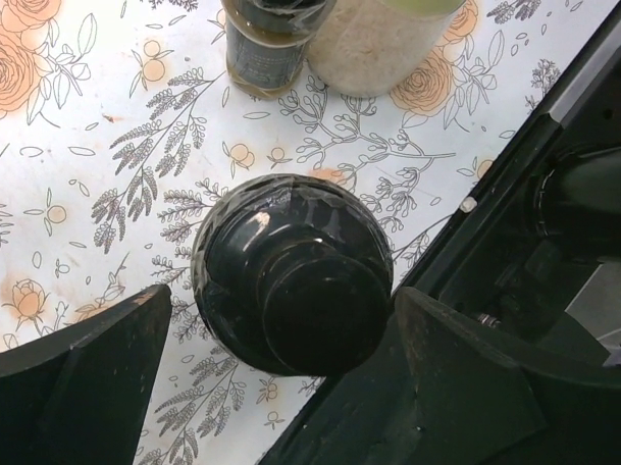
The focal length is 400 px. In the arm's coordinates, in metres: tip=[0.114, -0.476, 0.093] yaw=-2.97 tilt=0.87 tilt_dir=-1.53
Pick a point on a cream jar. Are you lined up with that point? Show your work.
Cream jar: at (374, 43)
Spot straight below the gripper: (283, 296)
Gap right in the picture ≈ 0.039 m
Gap up in the picture ≈ 0.102 m
Picture right, in the arm's axes = (cos(yaw), sin(yaw)) = (cos(-2.97), sin(-2.97)) = (-0.985, -0.171)
Picture up, in the arm's axes = (-sin(yaw), cos(yaw)) = (0.171, -0.985)
Move = gap right × picture right + gap up × picture up = 0.039 × (-0.985, -0.171) + 0.102 × (0.171, -0.985) = (-0.021, -0.107) m
New position = tip + move = (0.114, -0.476) + (-0.021, -0.107) = (0.093, -0.583) m
Length of the move = √((-0.021)² + (-0.107)²) = 0.109 m
Lined up (within 0.02 m)? 0.109 ≥ 0.02, so no
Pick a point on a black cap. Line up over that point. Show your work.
Black cap: at (293, 267)
Spot straight below the gripper: (283, 296)
Gap right in the picture ≈ -0.008 m (measured in the arm's xy plane; from this camera angle, the point appears right of the landing spot)
Gap up in the picture ≈ 0.015 m
Picture right, in the arm's axes = (cos(yaw), sin(yaw)) = (cos(-2.97), sin(-2.97)) = (-0.985, -0.171)
Picture up, in the arm's axes = (-sin(yaw), cos(yaw)) = (0.171, -0.985)
Move = gap right × picture right + gap up × picture up = -0.008 × (-0.985, -0.171) + 0.015 × (0.171, -0.985) = (0.010, -0.013) m
New position = tip + move = (0.114, -0.476) + (0.010, -0.013) = (0.124, -0.489) m
Length of the move = √(0.010² + (-0.013)²) = 0.016 m
Lined up to begin with (within 0.02 m)? 0.016 < 0.02, so yes
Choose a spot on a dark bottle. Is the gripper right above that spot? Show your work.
Dark bottle: at (267, 46)
Spot straight below the gripper: (283, 296)
Gap right in the picture ≈ -0.007 m
Gap up in the picture ≈ 0.089 m
Picture right, in the arm's axes = (cos(yaw), sin(yaw)) = (cos(-2.97), sin(-2.97)) = (-0.985, -0.171)
Picture up, in the arm's axes = (-sin(yaw), cos(yaw)) = (0.171, -0.985)
Move = gap right × picture right + gap up × picture up = -0.007 × (-0.985, -0.171) + 0.089 × (0.171, -0.985) = (0.022, -0.086) m
New position = tip + move = (0.114, -0.476) + (0.022, -0.086) = (0.136, -0.562) m
Length of the move = √(0.022² + (-0.086)²) = 0.089 m
Lined up (within 0.02 m)? 0.089 ≥ 0.02, so no
